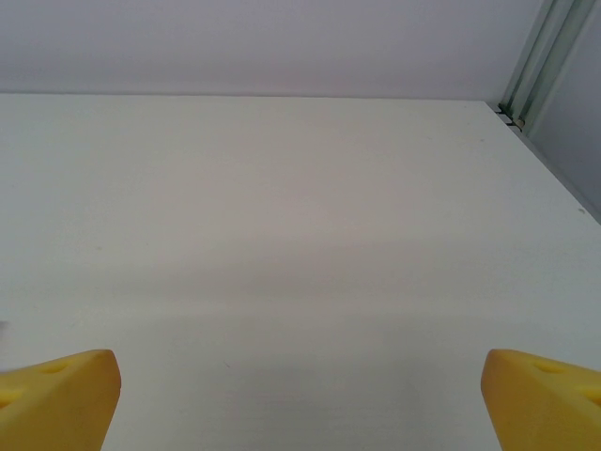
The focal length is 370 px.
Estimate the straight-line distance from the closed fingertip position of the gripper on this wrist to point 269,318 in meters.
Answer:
0.113

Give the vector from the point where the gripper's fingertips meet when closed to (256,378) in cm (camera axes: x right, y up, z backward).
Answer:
(-2.3, -3.9, -8.6)

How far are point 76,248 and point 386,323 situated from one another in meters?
0.202

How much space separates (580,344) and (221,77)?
0.434 metres

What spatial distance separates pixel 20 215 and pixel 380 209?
0.858 feet

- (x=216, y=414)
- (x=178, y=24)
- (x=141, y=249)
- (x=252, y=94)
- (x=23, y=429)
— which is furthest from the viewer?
(x=252, y=94)

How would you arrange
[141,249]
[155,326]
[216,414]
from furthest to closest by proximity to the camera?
[141,249] → [155,326] → [216,414]

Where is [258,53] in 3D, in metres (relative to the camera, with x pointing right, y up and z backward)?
(-0.052, 0.204, -0.434)

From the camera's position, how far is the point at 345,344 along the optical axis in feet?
0.635

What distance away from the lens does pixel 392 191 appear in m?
0.291

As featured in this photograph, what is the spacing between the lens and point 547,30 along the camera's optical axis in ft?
1.374

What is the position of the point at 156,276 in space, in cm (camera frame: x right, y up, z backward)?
(-8.9, -3.2, -22.3)

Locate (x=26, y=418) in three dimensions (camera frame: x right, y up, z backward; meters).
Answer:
(-0.047, -0.033, -0.063)

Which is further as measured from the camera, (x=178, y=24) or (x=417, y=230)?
(x=178, y=24)

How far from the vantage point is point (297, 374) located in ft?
0.593

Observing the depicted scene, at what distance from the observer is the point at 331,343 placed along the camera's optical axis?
19.4 cm

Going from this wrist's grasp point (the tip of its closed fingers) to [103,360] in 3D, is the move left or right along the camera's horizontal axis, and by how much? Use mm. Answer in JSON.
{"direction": "left", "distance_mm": 48}

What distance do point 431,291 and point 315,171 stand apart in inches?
5.47

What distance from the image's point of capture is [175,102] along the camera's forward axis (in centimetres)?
39.6

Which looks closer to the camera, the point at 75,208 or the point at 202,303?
the point at 202,303

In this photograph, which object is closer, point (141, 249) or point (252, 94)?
point (141, 249)

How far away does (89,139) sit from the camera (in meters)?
0.337

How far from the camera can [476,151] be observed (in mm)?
338

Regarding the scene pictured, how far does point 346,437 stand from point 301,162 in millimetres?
217

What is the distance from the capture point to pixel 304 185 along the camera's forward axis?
29.3 cm

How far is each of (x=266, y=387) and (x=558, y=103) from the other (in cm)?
45.0

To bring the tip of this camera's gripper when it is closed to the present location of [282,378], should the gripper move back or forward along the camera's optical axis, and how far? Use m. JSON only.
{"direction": "forward", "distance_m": 0.086}
